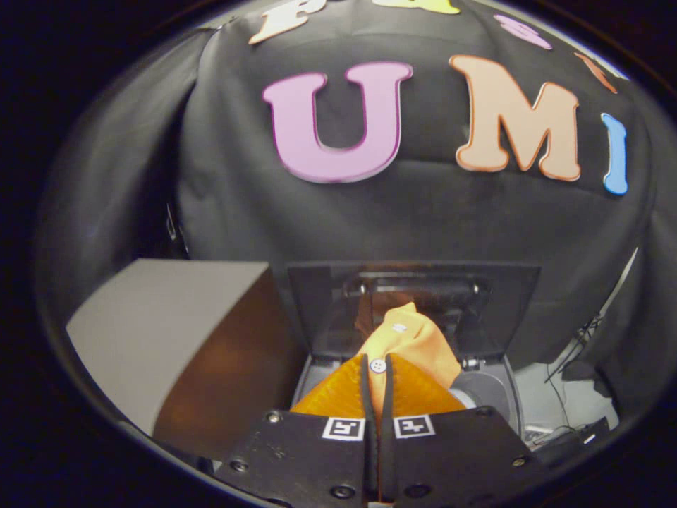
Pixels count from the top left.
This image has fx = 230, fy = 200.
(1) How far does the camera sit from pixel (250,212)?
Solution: approx. 53 cm
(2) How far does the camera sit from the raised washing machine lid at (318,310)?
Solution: approx. 31 cm
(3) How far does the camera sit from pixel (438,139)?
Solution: approx. 35 cm
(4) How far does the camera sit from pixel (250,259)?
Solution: approx. 59 cm
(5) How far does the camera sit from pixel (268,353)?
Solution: approx. 27 cm
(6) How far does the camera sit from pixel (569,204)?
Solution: approx. 31 cm
